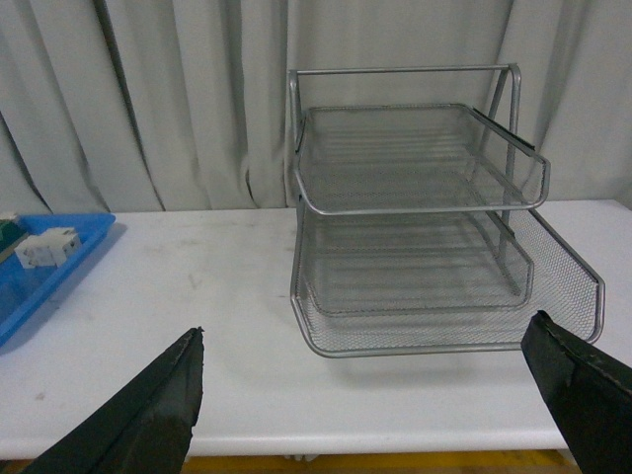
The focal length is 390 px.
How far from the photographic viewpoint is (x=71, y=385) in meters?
0.413

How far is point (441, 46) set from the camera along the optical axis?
1.962 ft

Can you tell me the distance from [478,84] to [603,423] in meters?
0.684

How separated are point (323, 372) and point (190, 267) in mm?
279

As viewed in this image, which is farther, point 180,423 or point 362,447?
point 362,447

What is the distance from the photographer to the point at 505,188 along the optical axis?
0.449 m

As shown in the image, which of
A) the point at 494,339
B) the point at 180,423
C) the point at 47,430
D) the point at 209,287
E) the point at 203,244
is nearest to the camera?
the point at 180,423

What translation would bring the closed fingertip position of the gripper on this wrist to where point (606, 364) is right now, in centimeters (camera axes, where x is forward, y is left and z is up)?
(-2.3, -5.0, -0.2)

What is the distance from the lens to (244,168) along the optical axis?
0.690 m

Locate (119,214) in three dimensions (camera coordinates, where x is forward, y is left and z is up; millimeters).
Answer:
(736, 370, 51)

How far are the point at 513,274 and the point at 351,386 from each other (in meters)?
0.230

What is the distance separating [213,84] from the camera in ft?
1.928

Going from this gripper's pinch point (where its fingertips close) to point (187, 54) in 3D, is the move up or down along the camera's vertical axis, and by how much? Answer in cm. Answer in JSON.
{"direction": "up", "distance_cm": 29.3}

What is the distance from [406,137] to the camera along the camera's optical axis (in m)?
0.711

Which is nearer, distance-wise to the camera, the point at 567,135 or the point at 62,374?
the point at 62,374

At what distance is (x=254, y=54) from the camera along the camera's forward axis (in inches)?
22.18

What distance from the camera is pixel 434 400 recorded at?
384mm

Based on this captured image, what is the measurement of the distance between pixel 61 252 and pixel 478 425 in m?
0.591

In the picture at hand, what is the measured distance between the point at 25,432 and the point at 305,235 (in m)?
0.338

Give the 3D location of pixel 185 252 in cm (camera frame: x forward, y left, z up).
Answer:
(62.2, 20.8, -1.7)

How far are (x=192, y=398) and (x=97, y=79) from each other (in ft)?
2.142

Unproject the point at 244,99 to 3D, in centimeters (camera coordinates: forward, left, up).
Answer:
(60.7, 11.2, 22.1)

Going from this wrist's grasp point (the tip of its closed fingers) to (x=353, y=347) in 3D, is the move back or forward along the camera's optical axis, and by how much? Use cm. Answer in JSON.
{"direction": "forward", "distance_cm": 20.9}

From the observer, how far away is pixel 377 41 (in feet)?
1.934

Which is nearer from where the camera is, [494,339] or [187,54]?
[494,339]

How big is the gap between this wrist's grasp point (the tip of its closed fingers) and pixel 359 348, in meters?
0.218

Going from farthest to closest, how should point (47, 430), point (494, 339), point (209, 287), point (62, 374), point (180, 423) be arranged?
point (209, 287), point (62, 374), point (47, 430), point (494, 339), point (180, 423)
